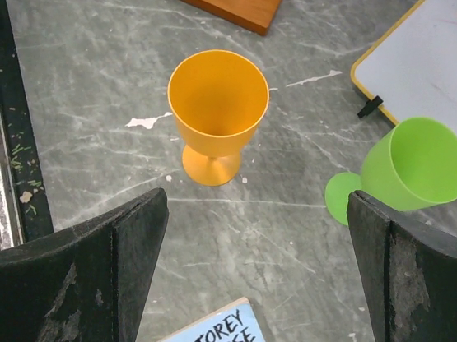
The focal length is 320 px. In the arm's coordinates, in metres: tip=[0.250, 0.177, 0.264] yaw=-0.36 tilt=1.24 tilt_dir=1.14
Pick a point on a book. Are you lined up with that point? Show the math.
Book: pixel (229, 332)
Going straight down, the gripper lands at: (223, 243)
Gap right in the picture ~ 0.008 m
Gap up in the picture ~ -0.092 m
Picture right, in the arm's axes = (cos(yaw), sin(yaw)) = (cos(-0.36), sin(-0.36)) = (0.936, -0.352)
Picture up, in the arm's axes = (-sin(yaw), cos(yaw)) = (0.352, 0.936)
Move = gap right * picture right + gap up * picture up = 0.008 * (0.936, -0.352) + (-0.092) * (0.352, 0.936) = (-0.025, -0.089) m
New position = tip + move = (0.250, 0.177) + (-0.025, -0.089) = (0.225, 0.088) m
Distance to move = sqrt((-0.025)**2 + (-0.089)**2) = 0.092 m
Lined up (within 0.02 m)? 0.092 >= 0.02, so no
